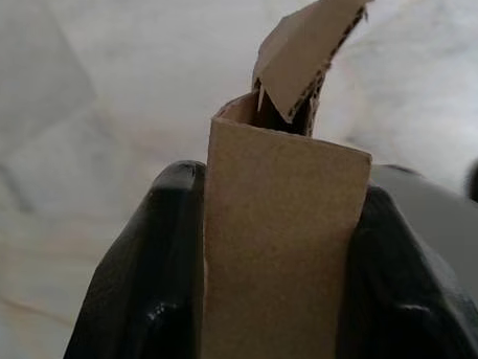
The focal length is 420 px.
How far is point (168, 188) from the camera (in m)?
0.079
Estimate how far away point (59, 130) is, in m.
0.685
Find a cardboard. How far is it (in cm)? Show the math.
Position in the image: (285, 192)
Opposite edges: (205, 190), (364, 195)
Size in pixels = √((364 − 205)² + (195 − 190)²) = 159 px
Physical size ≈ 2.8 cm
Distance = focal length × physical size ÷ size in pixels = 420 × 2.8 ÷ 159 = 7.4 cm
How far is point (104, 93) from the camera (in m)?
0.653
